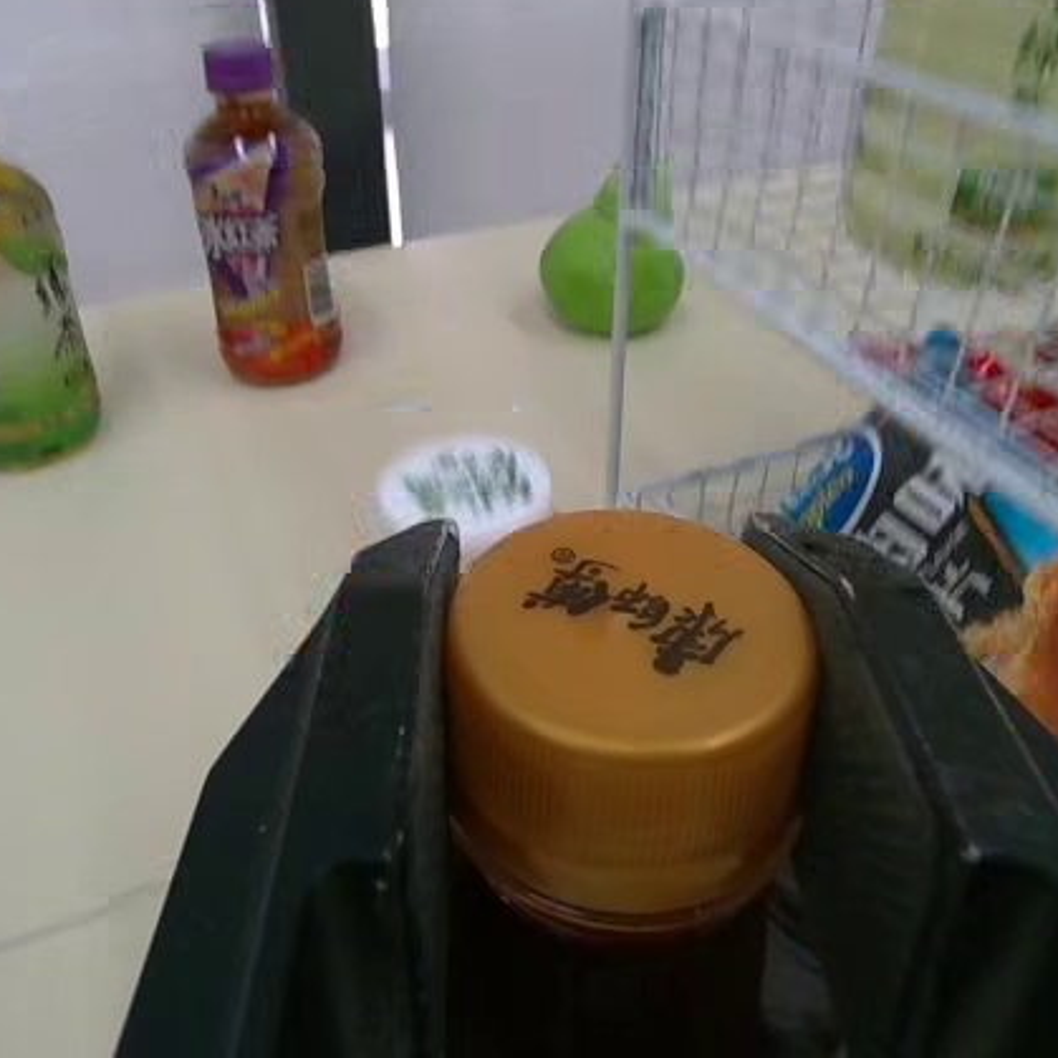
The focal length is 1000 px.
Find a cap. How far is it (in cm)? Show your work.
Pixel: (627, 652)
Opposite edges: (632, 513), (632, 925)
Apparent size = 925 - 513 = 412 px
Real size ≈ 3.4 cm
Distance from the camera = focal length × real size / apparent size = 1000 × 3.4 / 412 = 8.3 cm
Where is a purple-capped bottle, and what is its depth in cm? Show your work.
Pixel: (251, 155)
Opposite edges: (234, 42), (291, 383)
Apparent size = √((291 - 234)² + (383 - 42)²) = 346 px
Real size ≈ 15.6 cm
Distance from the camera = focal length × real size / apparent size = 1000 × 15.6 / 346 = 45.1 cm
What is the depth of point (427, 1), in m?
0.71
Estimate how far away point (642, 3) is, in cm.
22.2
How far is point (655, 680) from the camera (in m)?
0.07
